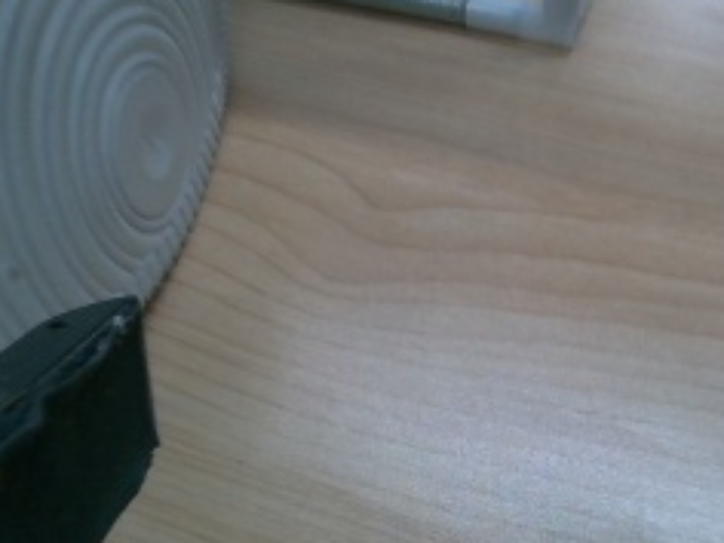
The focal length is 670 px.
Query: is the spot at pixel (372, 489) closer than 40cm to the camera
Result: Yes
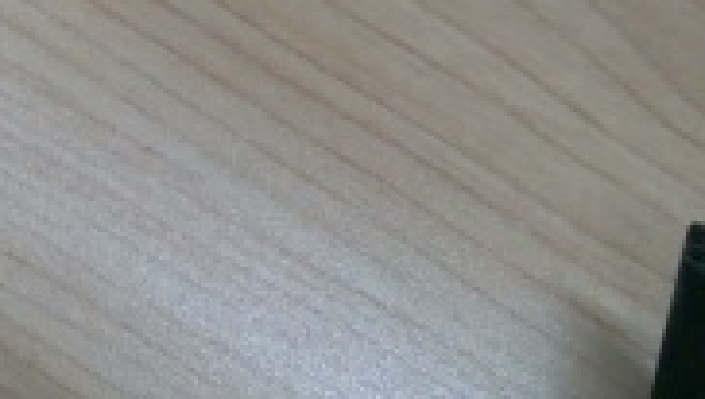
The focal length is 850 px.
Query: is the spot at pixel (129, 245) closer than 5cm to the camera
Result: No
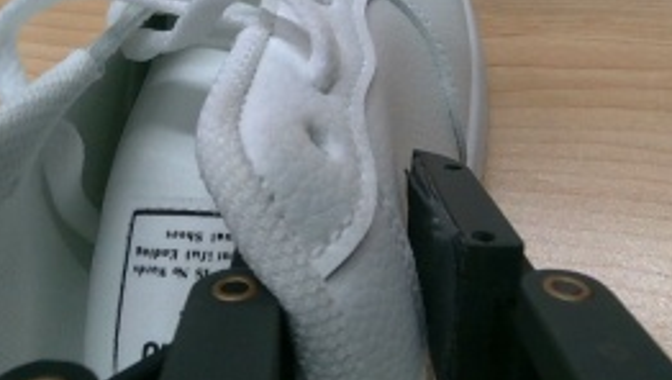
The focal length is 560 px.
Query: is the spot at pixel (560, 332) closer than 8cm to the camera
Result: Yes
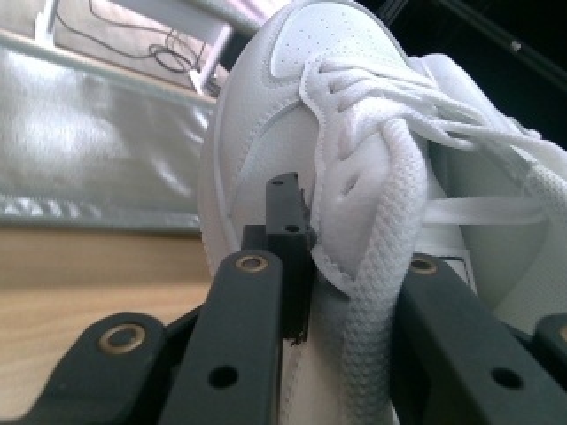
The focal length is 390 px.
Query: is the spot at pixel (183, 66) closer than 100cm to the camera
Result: No
